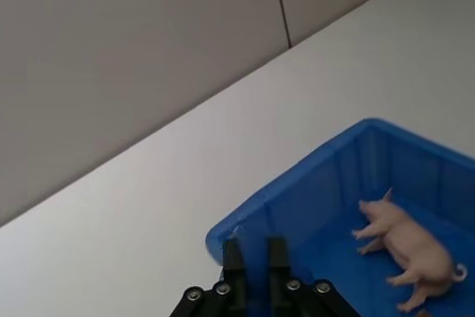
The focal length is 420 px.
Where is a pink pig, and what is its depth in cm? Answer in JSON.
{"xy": [425, 262], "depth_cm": 27.1}
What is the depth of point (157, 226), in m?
0.398
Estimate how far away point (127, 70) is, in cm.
50.3
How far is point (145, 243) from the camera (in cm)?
38.3
